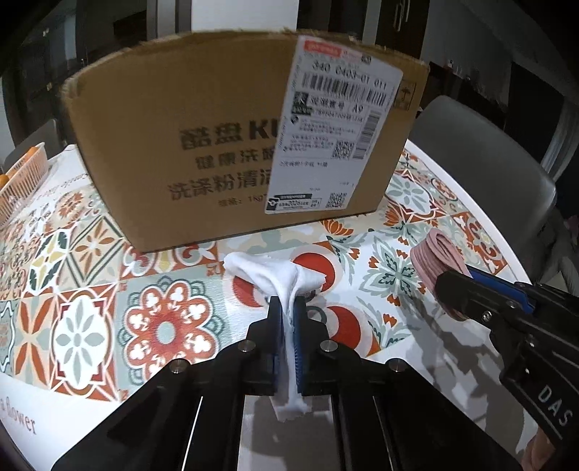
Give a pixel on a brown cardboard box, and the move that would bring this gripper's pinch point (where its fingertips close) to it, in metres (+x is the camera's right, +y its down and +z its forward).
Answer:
[231,145], offset (-0.031, -0.093, -0.015)

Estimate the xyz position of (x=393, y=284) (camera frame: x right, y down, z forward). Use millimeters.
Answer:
(86, 31, 163)

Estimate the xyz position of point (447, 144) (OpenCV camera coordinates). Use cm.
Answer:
(33.6, -21.4, 34.0)

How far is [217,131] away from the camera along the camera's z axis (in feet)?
0.34

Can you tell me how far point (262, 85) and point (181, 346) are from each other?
161mm

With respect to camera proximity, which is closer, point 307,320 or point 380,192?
point 307,320

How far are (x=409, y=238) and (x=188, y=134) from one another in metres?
0.20

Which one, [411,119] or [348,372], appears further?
[411,119]

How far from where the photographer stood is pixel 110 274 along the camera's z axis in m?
0.15

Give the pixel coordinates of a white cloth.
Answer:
[278,277]

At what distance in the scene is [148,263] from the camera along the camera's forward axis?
0.518 ft

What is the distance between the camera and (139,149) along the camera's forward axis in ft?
0.31

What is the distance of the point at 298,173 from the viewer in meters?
0.15

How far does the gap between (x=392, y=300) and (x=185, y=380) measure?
0.490ft

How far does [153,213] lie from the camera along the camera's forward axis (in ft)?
0.44

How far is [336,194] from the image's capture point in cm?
17.4

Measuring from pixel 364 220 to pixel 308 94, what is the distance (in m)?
0.13

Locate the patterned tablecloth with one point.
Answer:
(90, 319)

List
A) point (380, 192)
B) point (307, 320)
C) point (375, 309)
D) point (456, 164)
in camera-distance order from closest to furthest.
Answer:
point (307, 320)
point (375, 309)
point (380, 192)
point (456, 164)

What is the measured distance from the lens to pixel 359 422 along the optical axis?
44 mm
